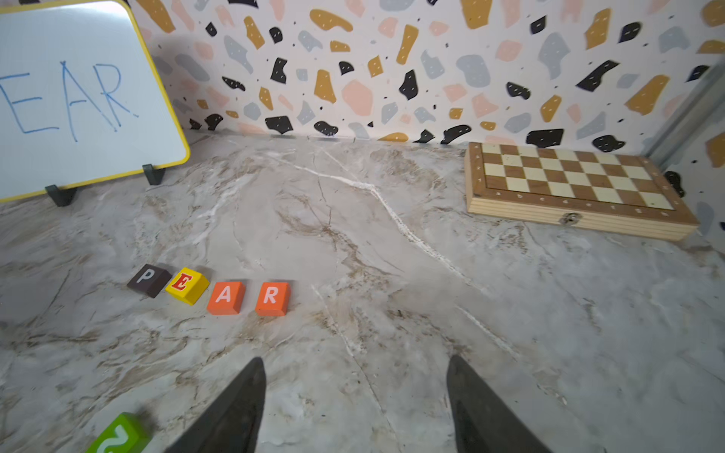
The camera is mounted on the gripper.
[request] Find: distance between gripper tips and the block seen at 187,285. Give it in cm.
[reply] The fingertips are 26.3cm from the block seen at 187,285.
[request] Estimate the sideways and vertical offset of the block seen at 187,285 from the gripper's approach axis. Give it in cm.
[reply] In the end effector's frame, pointing the fingers straight at the block seen at 187,285 calls for a shift of 18.9cm left and 9.3cm down.
